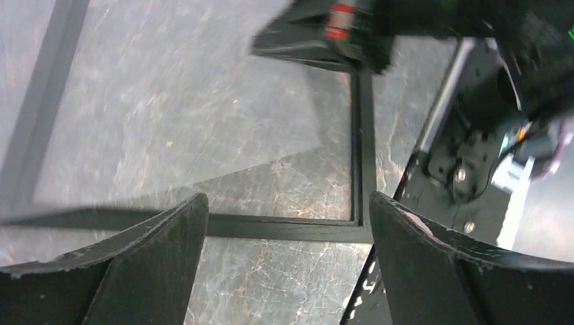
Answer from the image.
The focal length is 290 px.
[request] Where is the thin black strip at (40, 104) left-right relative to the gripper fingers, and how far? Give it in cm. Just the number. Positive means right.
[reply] -24.2
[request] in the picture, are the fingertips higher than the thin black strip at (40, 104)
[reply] no
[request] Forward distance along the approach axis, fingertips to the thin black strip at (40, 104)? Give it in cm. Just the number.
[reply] 14.5
